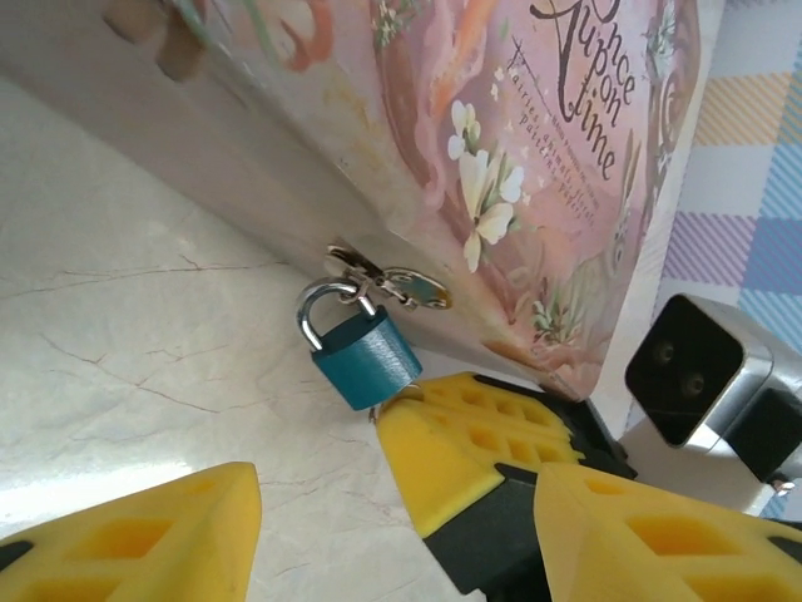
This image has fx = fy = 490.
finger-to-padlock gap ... 5 centimeters.
